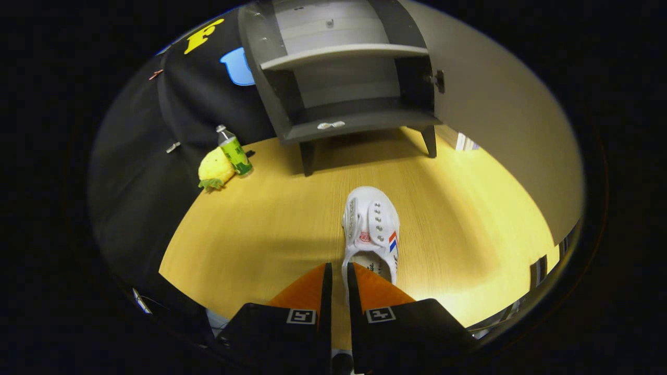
**What depth does the camera see the green-labelled bottle at pixel column 234, row 151 at?**
432mm

**Distance from camera to the yellow pineapple plush at pixel column 214, row 169 minus distance to pixel column 404, row 276: what is it?**
248mm

**If I drew a straight line from the yellow pineapple plush at pixel column 214, row 169 to the wooden table at pixel column 260, row 224, how long would it be?**
315mm

**Please identify which of the dark grey shoe cabinet at pixel column 338, row 125 and pixel column 281, row 191 is nearest the camera.**
the dark grey shoe cabinet at pixel column 338, row 125

**How do pixel column 446, row 297 and the wooden table at pixel column 260, row 224 compare, which is closer to the camera?**
pixel column 446, row 297

**Pixel column 324, row 90: more than 900mm from the lens or not?**
no

